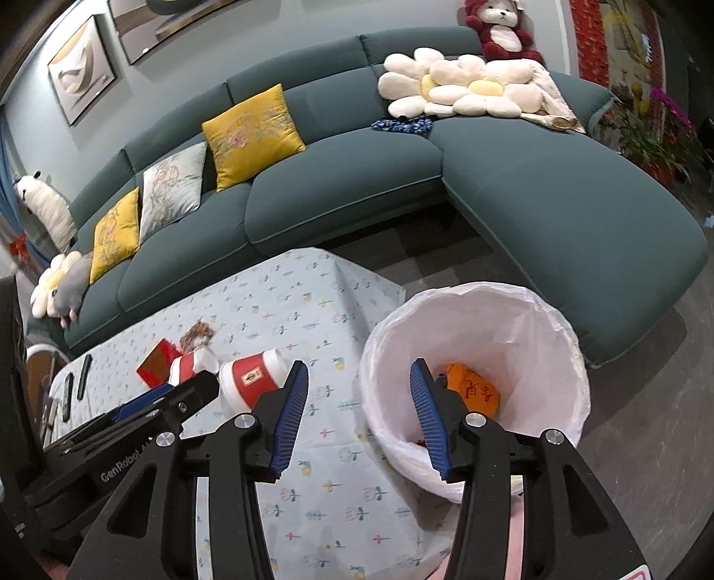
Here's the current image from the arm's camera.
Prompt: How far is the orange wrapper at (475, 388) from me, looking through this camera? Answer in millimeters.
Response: Along the camera's viewing axis, the orange wrapper at (475, 388) is 424 millimeters out.

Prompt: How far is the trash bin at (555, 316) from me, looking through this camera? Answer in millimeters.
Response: Along the camera's viewing axis, the trash bin at (555, 316) is 272 millimeters out.

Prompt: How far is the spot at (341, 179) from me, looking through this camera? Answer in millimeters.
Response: Along the camera's viewing axis, the spot at (341, 179) is 817 millimeters out.

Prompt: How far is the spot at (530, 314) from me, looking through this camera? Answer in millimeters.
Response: Along the camera's viewing axis, the spot at (530, 314) is 303 millimeters out.

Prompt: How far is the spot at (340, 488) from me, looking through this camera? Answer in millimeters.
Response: Along the camera's viewing axis, the spot at (340, 488) is 241 millimeters out.

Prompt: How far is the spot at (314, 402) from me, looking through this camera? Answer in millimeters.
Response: Along the camera's viewing axis, the spot at (314, 402) is 317 millimeters out.

